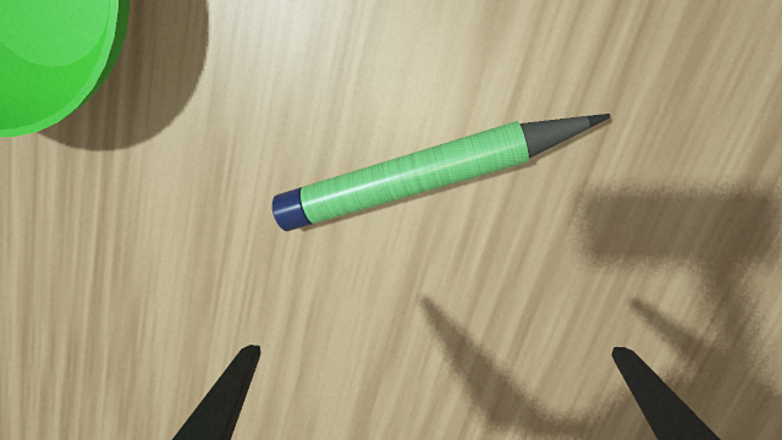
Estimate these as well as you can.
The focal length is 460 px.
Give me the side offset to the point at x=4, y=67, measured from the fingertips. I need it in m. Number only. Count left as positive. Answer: 0.182
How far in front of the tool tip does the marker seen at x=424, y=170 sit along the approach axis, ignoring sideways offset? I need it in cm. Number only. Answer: 8.2
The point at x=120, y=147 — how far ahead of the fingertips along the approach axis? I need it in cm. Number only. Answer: 11.4
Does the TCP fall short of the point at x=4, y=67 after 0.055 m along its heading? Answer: Yes.
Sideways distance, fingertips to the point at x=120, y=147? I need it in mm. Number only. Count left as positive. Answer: 139
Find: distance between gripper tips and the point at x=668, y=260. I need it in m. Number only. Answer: 0.136
